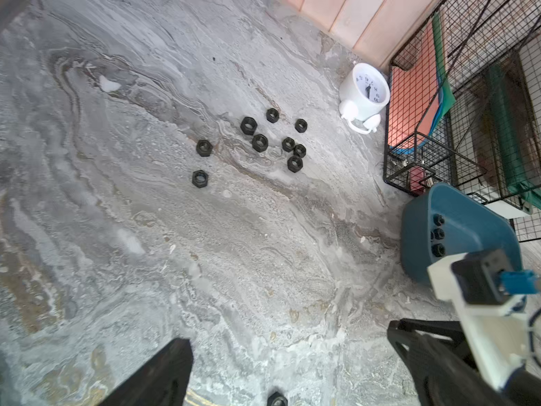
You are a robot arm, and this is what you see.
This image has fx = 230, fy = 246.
Do we move right or left to line up with the nut near (248, 126)?
Answer:
left
Range to the white alarm clock?
Answer:
421 millimeters
Tell me whether the white alarm clock is left or right of the end effector.
Answer:
right
The nut near (248, 126) — how far ahead of the fingertips along the approach axis?
Answer:
286 millimeters
How much up-down offset separates the nut near (248, 126) from the TCP's approach line in the tool frame?
Answer:
up: 41 millimeters
